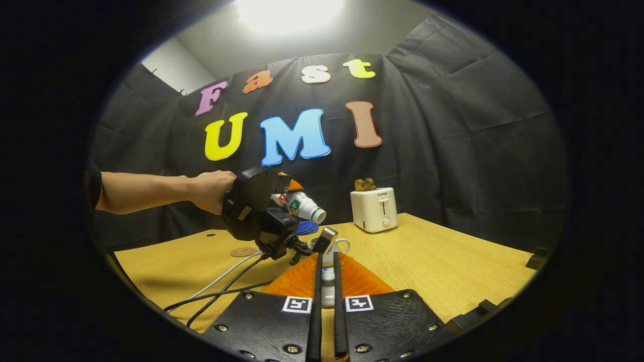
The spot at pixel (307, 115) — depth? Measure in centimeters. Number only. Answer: 79.1
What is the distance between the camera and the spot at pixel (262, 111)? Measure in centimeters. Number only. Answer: 81.2
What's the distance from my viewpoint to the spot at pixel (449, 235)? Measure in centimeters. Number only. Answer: 31.5
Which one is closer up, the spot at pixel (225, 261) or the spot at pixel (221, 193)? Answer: spot at pixel (221, 193)
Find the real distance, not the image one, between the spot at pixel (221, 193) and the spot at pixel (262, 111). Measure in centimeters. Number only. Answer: 81.8
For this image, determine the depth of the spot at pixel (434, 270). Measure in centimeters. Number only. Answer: 19.2
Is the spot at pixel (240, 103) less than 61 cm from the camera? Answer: nope
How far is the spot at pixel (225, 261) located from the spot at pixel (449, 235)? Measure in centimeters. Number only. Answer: 64.5
